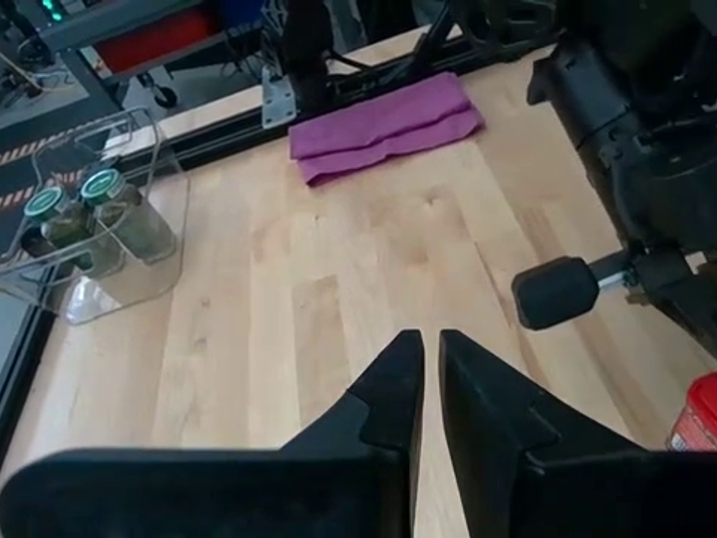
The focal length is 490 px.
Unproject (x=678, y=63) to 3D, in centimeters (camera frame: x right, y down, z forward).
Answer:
(14.4, -9.3, 21.0)

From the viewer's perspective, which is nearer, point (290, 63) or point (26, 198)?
point (290, 63)

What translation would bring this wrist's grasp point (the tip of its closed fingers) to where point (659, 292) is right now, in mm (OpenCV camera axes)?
(135, -9, 124)

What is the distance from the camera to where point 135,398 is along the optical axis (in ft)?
1.56

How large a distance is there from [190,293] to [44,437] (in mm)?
192

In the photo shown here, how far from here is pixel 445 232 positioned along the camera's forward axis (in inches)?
19.20

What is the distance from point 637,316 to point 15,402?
1.968 feet

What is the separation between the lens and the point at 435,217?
506 mm

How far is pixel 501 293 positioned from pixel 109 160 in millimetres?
654

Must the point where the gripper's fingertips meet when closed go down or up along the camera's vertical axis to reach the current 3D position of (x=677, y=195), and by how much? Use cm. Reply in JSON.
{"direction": "up", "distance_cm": 5.1}

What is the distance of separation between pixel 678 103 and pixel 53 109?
427.5cm

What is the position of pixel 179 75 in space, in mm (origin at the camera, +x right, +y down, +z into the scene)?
(-1122, -1219, 3102)

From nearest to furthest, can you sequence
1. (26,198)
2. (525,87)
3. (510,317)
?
(510,317)
(525,87)
(26,198)

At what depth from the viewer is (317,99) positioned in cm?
67.0

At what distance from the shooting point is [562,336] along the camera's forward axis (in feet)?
1.24

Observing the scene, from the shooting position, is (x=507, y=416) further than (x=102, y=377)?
No

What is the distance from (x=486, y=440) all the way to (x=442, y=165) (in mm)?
513

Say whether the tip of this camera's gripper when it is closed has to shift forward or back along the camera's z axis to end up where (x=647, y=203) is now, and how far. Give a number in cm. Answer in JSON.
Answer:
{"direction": "forward", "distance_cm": 11.4}

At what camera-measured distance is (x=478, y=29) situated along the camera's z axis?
0.880ft

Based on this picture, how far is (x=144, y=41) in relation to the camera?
2.24 metres

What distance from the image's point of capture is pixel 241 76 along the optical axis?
2.83m

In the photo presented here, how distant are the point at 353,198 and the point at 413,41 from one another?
0.35 metres

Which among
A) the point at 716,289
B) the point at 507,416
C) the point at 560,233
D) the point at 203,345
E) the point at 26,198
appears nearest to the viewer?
the point at 507,416

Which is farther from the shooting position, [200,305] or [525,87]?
[525,87]

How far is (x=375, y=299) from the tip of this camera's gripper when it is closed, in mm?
353

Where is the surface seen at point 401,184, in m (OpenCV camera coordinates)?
(0.050, -0.097, 0.557)

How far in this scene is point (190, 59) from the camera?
272.3 cm
